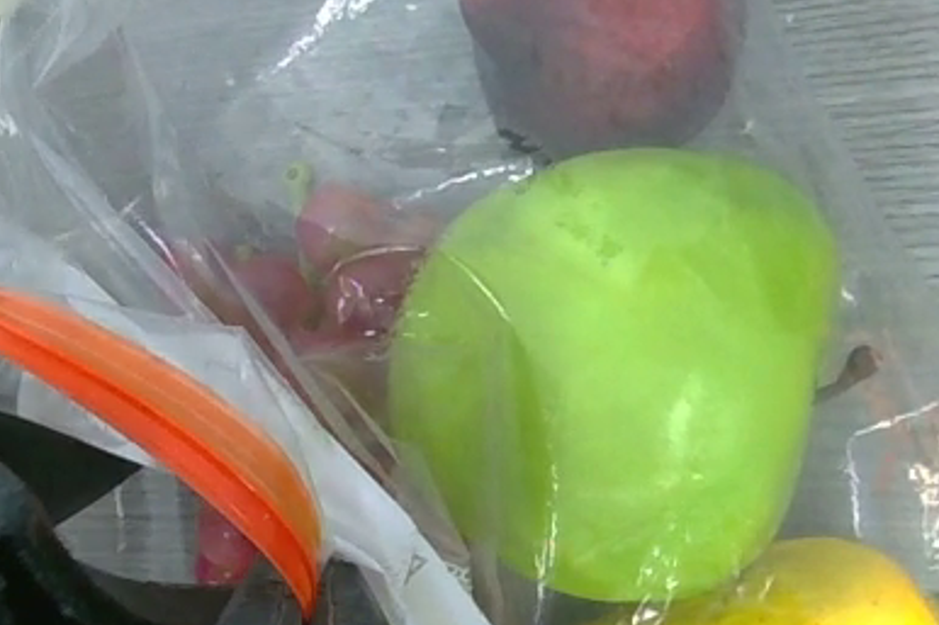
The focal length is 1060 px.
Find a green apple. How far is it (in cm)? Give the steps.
Position in the image: (619, 310)
Opposite edges: (556, 589), (653, 150)
Apparent size = sqrt((653 - 556)^2 + (589 - 150)^2) = 450 px
Physical size ≈ 7.4 cm
Distance from the camera = focal length * physical size / apparent size = 1060 * 7.4 / 450 = 17.4 cm
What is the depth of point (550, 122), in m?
0.210
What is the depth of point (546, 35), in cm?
20.3
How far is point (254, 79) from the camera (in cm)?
24.5
